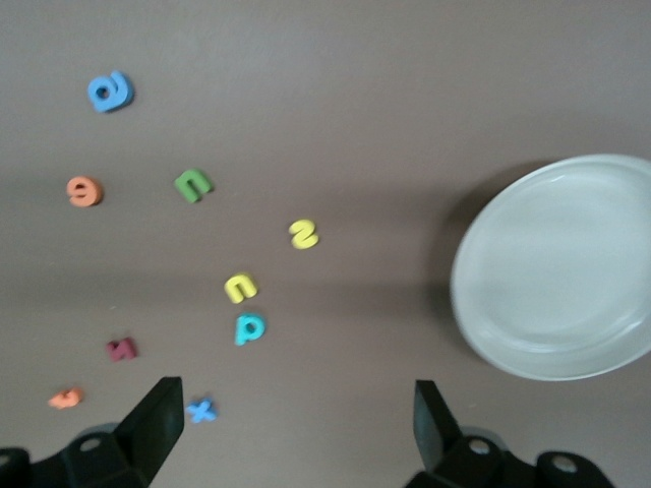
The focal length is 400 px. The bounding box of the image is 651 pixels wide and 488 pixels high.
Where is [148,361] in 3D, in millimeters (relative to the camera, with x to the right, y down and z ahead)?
(-184, 118, 400)

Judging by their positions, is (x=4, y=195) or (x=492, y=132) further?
(x=4, y=195)

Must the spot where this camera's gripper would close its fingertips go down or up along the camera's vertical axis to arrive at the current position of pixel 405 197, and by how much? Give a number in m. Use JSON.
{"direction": "up", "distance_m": 0.100}

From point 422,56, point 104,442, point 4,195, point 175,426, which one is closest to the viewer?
point 104,442

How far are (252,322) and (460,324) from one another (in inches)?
7.43

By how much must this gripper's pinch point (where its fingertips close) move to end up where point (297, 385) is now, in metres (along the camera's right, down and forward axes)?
(-0.020, 0.083, 0.236)

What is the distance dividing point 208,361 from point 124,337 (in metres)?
0.087

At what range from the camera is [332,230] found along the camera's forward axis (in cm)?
34.7

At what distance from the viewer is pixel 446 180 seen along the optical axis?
328 millimetres

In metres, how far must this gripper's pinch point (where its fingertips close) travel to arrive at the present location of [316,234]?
0.198

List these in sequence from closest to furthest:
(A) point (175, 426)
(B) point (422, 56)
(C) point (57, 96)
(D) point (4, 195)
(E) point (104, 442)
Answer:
(E) point (104, 442)
(A) point (175, 426)
(B) point (422, 56)
(C) point (57, 96)
(D) point (4, 195)

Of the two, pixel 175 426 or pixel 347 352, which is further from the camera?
pixel 347 352

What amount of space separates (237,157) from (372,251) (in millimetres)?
142

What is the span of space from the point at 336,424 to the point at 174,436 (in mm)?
305

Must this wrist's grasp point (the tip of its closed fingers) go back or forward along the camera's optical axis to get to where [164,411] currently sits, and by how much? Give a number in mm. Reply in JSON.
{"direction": "back", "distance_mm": 31}

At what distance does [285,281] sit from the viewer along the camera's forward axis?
0.364 m

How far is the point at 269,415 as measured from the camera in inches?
16.25

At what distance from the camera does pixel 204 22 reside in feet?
0.991

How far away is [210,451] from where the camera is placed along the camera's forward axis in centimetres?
43.3

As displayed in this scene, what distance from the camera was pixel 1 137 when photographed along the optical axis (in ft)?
1.105

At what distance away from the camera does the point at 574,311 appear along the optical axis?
0.352m

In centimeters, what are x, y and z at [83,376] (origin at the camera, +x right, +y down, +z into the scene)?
(-25.7, 13.8, 41.0)

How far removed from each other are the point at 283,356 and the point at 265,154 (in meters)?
0.196

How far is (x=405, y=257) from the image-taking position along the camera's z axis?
13.80 inches

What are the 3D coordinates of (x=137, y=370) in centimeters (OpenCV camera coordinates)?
(-19.7, 12.9, 40.4)

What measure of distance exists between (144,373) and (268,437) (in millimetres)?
146

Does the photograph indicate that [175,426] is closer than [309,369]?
Yes
